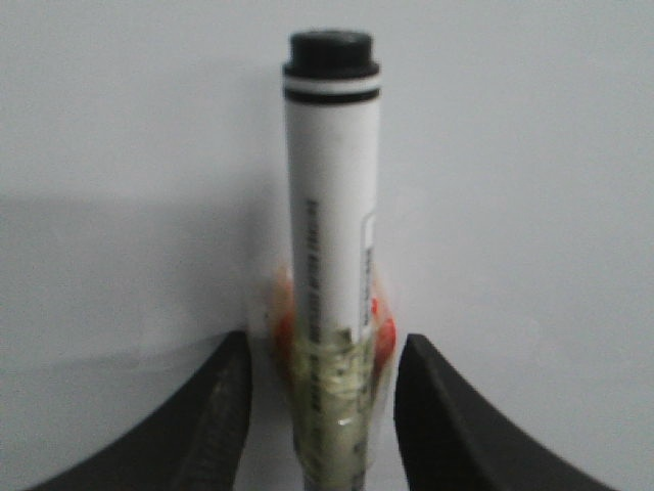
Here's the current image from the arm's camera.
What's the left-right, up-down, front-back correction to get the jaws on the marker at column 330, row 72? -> 0.001 m to the right; 0.067 m up; 0.018 m back.
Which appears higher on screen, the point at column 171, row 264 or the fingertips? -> The point at column 171, row 264.
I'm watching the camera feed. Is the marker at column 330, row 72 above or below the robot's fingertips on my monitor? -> Above.
